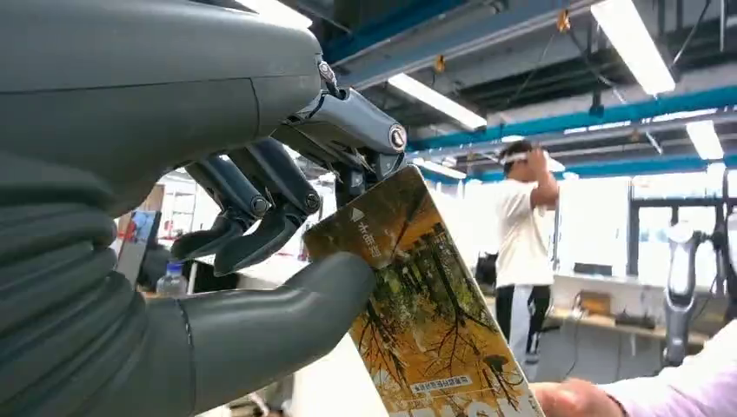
Q: The surface at (149,283) is how far from the camera?
A: 1.031m or so.
Q: Could you estimate how far the surface at (124,259) is from the camera?
A: 1.307m or so.
